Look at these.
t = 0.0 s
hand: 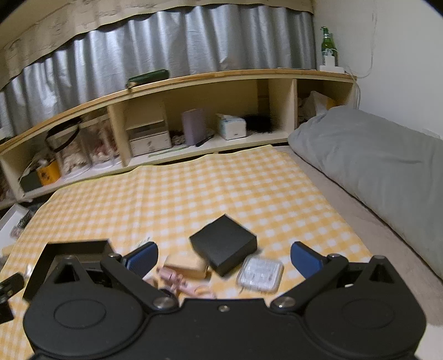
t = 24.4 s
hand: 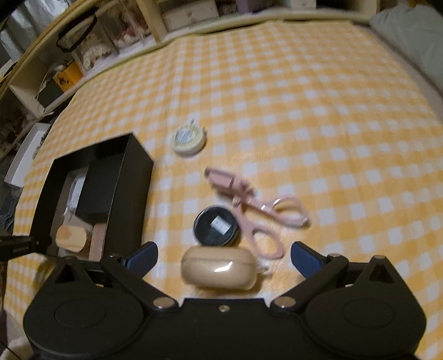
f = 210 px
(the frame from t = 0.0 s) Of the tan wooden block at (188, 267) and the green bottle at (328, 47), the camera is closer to the tan wooden block.
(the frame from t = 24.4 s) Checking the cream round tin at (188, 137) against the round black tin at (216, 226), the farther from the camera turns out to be the cream round tin.
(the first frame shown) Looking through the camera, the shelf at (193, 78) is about 61.3 centimeters away.
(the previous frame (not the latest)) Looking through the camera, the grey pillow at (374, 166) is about 45.0 centimeters away.
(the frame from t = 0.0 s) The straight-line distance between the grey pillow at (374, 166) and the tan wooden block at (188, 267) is 51.8 centimeters.
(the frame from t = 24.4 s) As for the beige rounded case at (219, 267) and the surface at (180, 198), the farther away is the surface at (180, 198).
